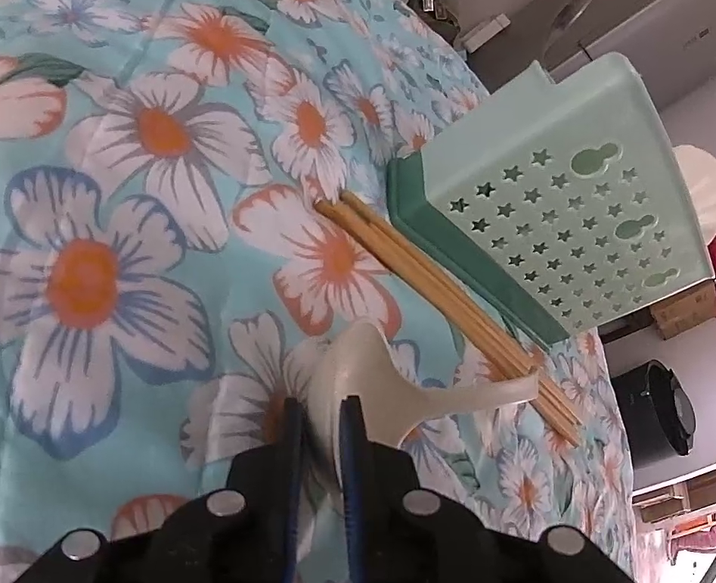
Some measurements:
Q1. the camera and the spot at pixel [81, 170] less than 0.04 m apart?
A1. Nope.

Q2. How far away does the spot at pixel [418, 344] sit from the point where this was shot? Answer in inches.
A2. 7.3 in.

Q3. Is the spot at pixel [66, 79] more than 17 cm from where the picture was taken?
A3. Nope.

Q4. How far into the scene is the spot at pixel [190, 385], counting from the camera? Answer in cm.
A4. 10.7 cm.

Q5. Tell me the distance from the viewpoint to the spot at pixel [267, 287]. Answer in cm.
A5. 13.9 cm.

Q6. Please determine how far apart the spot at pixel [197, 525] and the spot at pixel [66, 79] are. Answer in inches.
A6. 4.7 in.

